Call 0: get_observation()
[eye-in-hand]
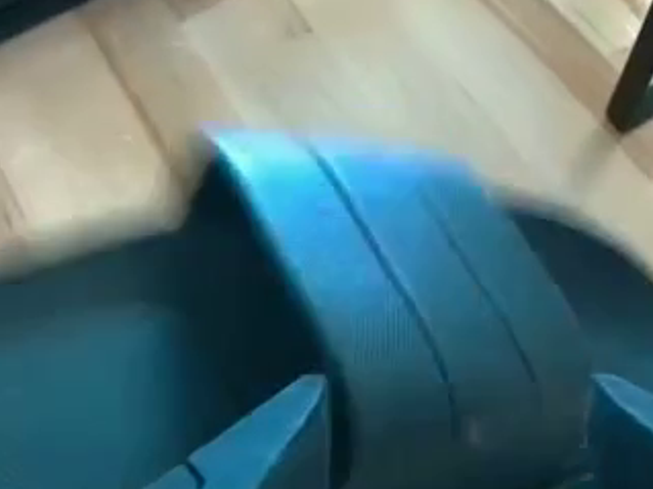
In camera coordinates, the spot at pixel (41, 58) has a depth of 30.2 cm.
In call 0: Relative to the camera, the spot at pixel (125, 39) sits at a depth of 30.0 cm.
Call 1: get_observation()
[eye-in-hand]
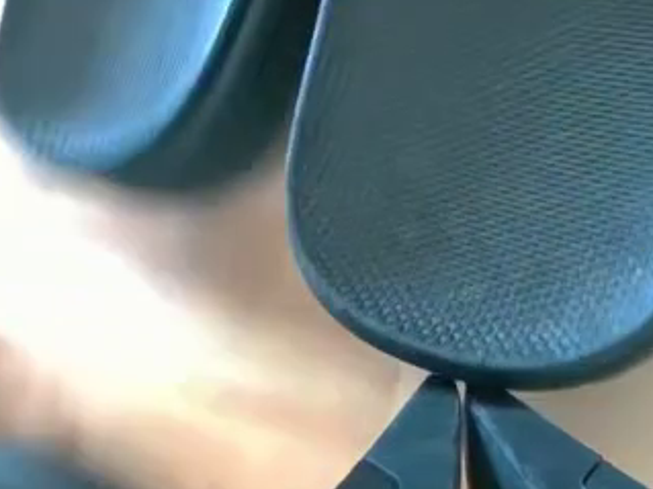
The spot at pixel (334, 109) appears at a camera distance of 11.9 cm.
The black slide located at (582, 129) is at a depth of 10.0 cm.
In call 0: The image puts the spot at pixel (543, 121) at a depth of 25.6 cm.
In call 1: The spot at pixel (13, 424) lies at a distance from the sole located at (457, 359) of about 16.5 cm.
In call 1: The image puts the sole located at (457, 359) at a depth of 9.6 cm.
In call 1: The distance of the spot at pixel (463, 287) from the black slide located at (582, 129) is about 3.1 cm.
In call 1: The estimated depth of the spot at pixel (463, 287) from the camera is 10.0 cm.
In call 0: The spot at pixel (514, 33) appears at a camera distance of 27.5 cm.
